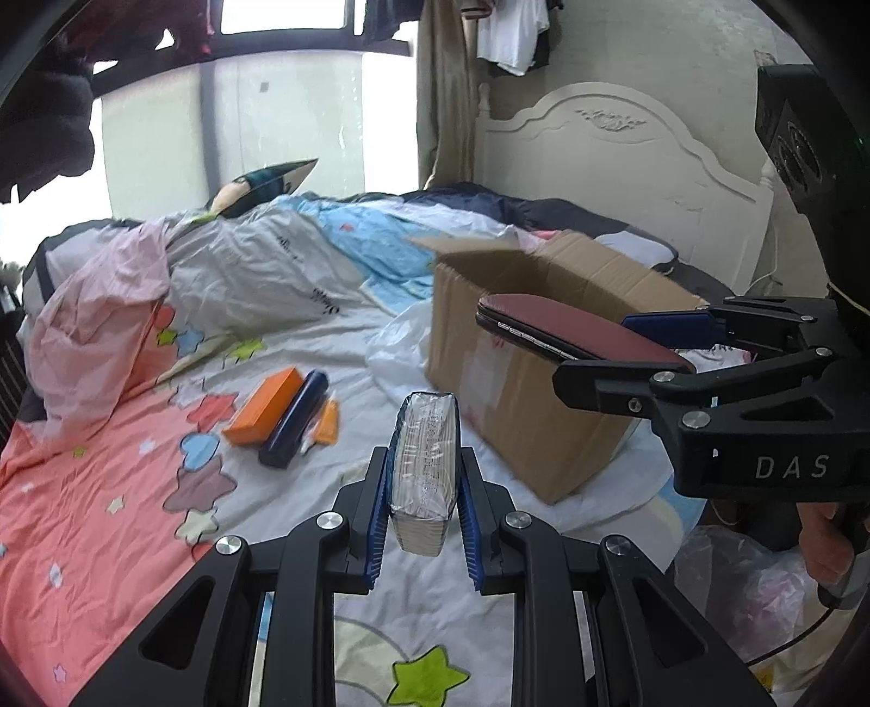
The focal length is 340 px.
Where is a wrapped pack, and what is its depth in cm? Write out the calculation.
Position in the image: (426, 463)
Opposite edges: (390, 473), (458, 475)
Span in the image = √((458 - 390)² + (475 - 473)²) = 68 px
True span ≈ 2.0 cm
Depth = focal length × true span / span in the image = 340 × 2.0 / 68 = 10.0 cm
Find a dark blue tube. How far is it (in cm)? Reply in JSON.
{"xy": [294, 419], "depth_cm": 34.5}
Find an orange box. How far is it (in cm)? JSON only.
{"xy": [264, 405], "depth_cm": 33.1}
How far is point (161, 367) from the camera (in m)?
0.432
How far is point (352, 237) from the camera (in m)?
0.668
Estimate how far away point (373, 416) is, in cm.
38.9
